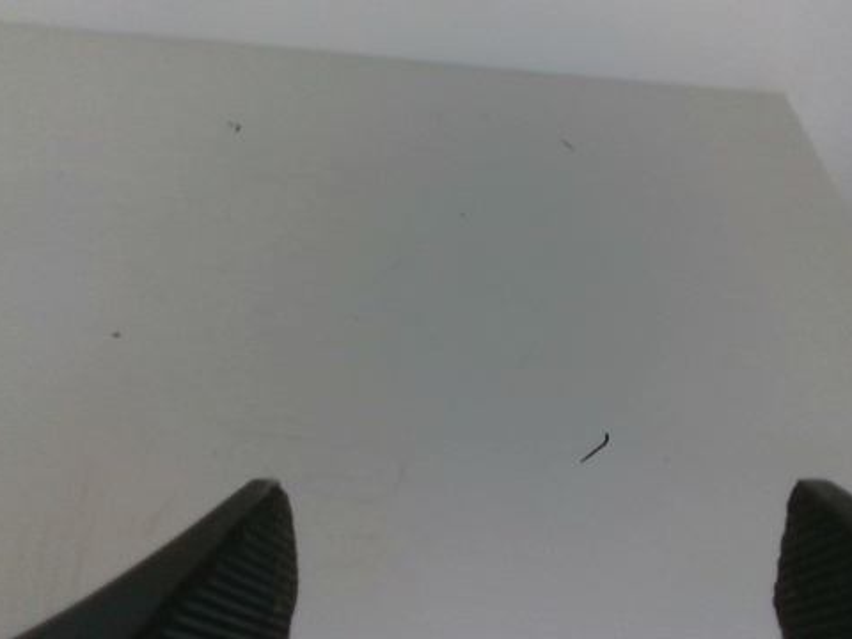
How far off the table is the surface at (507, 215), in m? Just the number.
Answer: 0.000
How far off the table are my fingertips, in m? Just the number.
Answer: 0.149
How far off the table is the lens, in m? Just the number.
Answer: 0.249
